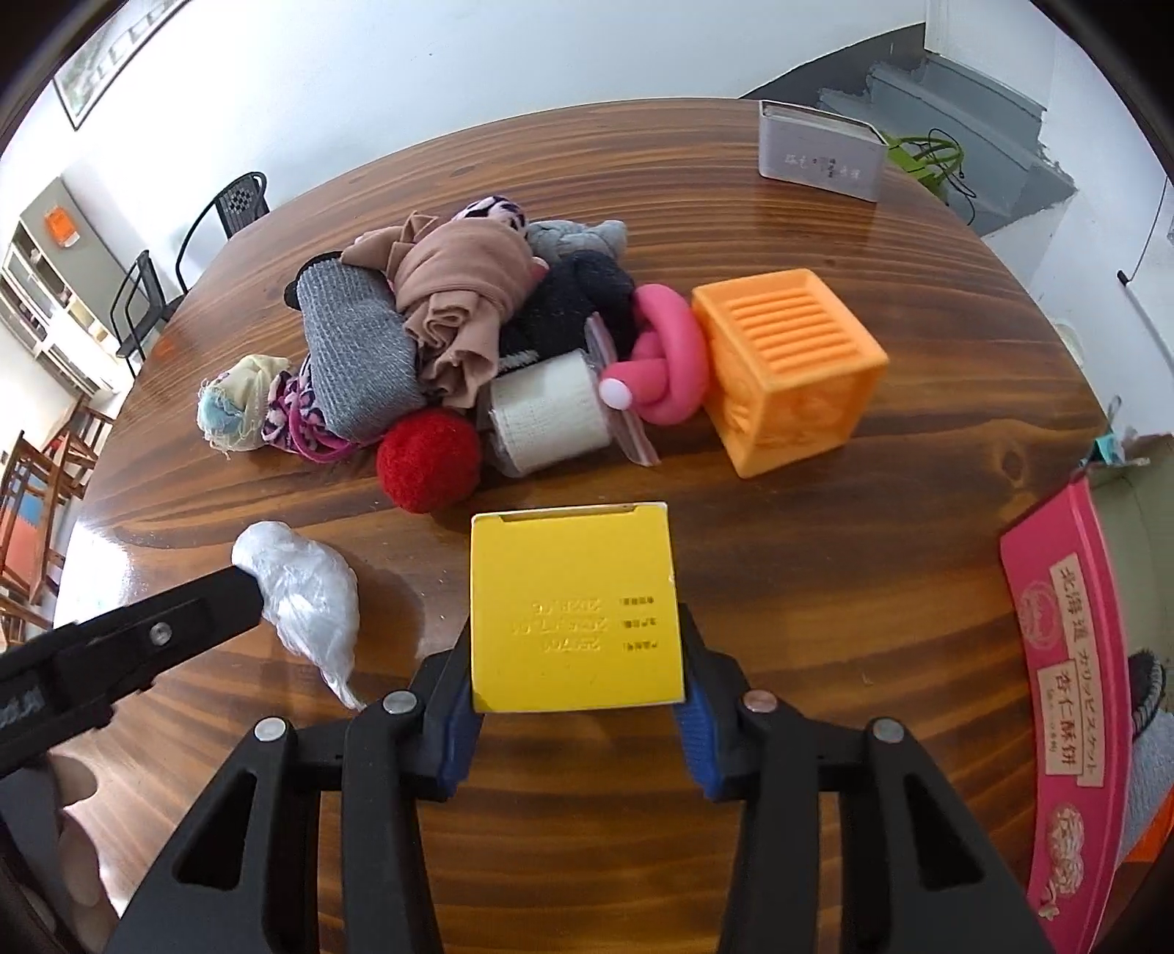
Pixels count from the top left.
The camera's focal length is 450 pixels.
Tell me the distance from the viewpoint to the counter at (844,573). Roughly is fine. 0.14 meters
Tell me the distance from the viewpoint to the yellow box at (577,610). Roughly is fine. 0.09 meters
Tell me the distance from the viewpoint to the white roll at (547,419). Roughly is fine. 0.15 meters
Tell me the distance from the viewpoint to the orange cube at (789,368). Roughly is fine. 0.12 meters
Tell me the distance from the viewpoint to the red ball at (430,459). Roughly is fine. 0.15 meters
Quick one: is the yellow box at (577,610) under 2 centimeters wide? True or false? false
